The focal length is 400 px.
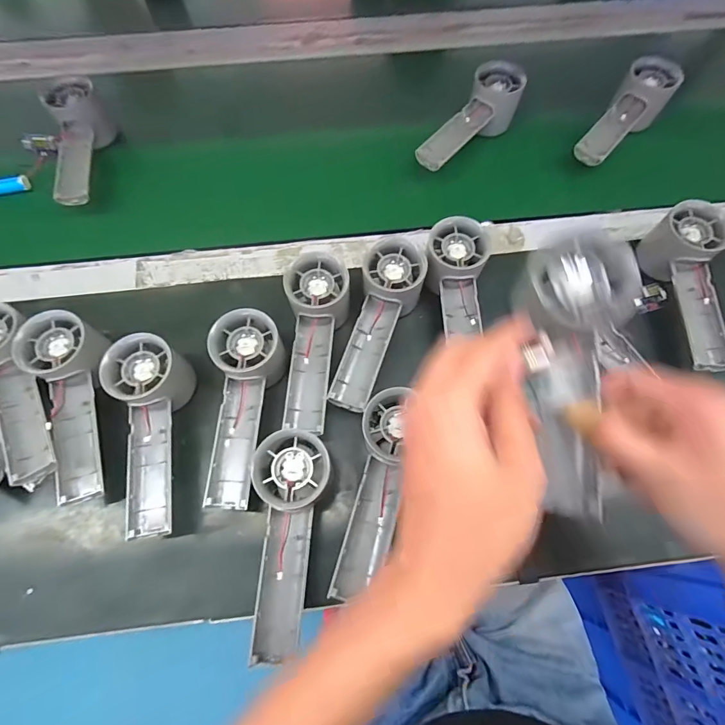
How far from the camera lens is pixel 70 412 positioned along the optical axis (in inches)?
13.17

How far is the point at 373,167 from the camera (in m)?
0.91

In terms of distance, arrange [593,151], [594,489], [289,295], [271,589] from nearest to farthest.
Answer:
[594,489] → [271,589] → [289,295] → [593,151]

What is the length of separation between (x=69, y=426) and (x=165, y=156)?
2.409 ft

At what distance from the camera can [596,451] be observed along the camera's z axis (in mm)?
221

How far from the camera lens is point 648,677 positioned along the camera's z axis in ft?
1.93

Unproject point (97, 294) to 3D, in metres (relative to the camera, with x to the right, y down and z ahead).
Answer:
(-0.271, -0.069, 0.405)

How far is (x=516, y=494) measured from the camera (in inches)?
6.76

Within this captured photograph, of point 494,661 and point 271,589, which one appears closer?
point 271,589

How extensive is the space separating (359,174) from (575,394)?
82.8cm

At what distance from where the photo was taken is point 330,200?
37.22 inches

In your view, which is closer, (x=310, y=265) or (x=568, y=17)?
(x=310, y=265)

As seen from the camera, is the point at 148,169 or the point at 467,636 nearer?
the point at 467,636

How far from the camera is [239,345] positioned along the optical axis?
338mm

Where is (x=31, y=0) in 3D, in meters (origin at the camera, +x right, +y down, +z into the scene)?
(-0.687, -0.752, 0.823)

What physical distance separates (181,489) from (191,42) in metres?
0.57

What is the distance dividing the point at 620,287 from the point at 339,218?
32.30 inches

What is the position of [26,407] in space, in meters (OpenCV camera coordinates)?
(-0.280, 0.037, 0.330)

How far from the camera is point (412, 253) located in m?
0.36

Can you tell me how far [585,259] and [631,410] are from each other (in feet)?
0.30

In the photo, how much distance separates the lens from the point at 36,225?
702mm

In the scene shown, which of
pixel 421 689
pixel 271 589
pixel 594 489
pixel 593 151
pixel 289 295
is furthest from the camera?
pixel 593 151

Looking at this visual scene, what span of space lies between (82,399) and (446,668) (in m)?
0.44
